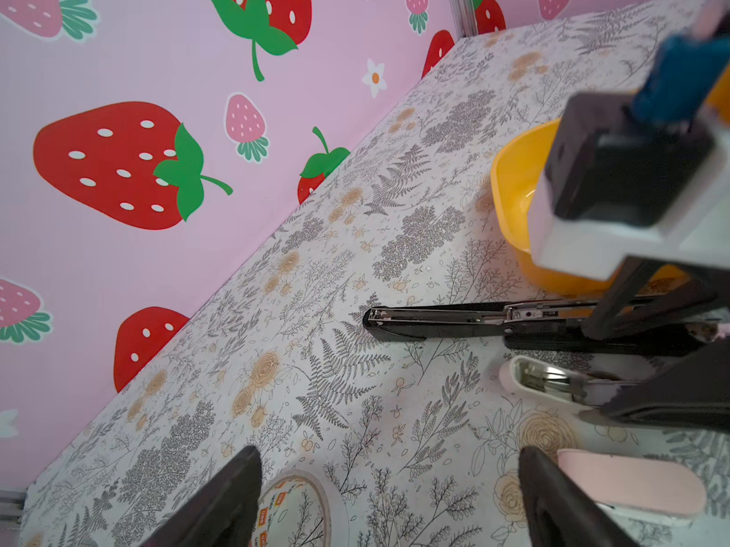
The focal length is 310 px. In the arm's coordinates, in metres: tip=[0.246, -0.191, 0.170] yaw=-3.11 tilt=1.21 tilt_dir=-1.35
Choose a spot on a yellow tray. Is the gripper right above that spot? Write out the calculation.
Yellow tray: at (519, 162)
Spot straight below the gripper: (499, 516)
Offset right in the picture ≈ 0.095 m
Offset up in the picture ≈ 0.278 m
Picture right, in the arm's axes = (cos(yaw), sin(yaw)) = (cos(-3.11), sin(-3.11)) = (-1.000, -0.032)
Picture up, in the arm's axes = (-sin(yaw), cos(yaw)) = (0.032, -1.000)
Move = offset right * picture right + offset up * picture up = 0.095 * (-1.000, -0.032) + 0.278 * (0.032, -1.000) = (-0.086, -0.281) m
Target = tip + move = (0.246, -0.191) + (-0.086, -0.281) = (0.160, -0.472) m
Length of the move = sqrt((-0.086)^2 + (-0.281)^2) = 0.294 m
Lined up (within 0.02 m)? 0.294 >= 0.02, so no
